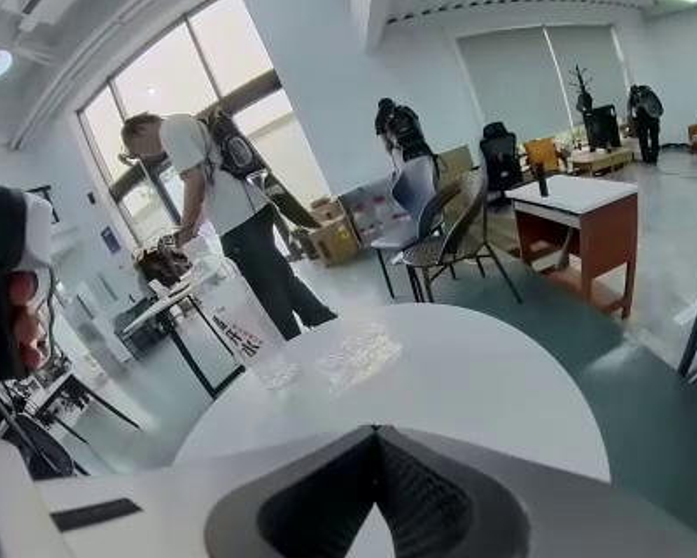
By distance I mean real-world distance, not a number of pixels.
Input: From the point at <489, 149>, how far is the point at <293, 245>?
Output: 3.25 m.
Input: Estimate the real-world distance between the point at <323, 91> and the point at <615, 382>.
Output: 4.14 m.
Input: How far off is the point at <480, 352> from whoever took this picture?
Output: 0.27 m.
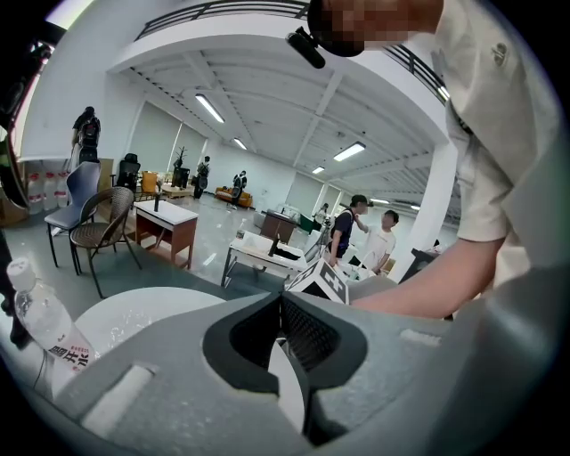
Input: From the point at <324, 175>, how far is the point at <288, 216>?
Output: 2.26 m.
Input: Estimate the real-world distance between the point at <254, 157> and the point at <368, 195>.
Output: 4.49 m.
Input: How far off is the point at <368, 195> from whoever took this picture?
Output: 4.63 m.
